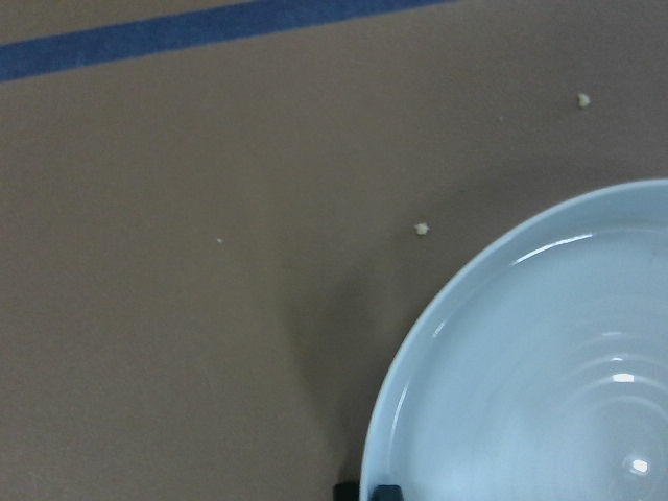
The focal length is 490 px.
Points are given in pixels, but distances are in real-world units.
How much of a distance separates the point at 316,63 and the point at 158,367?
0.102 meters

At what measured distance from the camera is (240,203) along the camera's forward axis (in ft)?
0.471

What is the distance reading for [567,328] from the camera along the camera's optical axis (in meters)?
0.151

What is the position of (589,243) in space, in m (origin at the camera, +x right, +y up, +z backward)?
(0.080, 0.003, -0.153)

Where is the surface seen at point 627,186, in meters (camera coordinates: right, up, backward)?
(0.092, 0.021, -0.153)

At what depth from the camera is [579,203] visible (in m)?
0.151

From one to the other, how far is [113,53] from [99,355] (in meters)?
0.087

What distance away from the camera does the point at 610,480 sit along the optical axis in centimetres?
15.1

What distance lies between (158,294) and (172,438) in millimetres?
44

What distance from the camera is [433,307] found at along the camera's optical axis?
0.150 m

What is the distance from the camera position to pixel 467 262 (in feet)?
0.505

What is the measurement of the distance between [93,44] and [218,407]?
0.112 metres

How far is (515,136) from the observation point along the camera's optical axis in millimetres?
152

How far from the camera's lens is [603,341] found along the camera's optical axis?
0.494 ft

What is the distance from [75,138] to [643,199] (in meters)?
0.170

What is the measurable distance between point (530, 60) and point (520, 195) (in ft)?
0.138

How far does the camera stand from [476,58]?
149 millimetres

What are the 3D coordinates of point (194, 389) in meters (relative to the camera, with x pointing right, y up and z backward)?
(-0.042, -0.041, -0.146)
